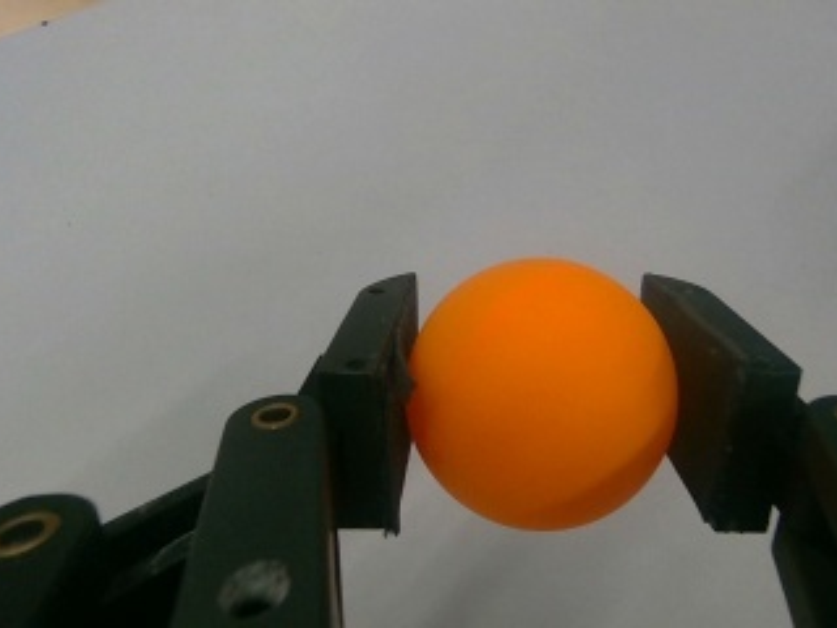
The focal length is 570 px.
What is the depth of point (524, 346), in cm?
8.2
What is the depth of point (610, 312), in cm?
8.7
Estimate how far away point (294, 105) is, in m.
0.236
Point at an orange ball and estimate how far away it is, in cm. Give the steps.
Position in the image: (545, 393)
Edge pixels: (542, 260), (542, 529)
Size in the image = 529 - 260 = 269 px
Physical size: about 4.1 cm
Depth = focal length * physical size / size in the image = 570 * 4.1 / 269 = 8.7 cm
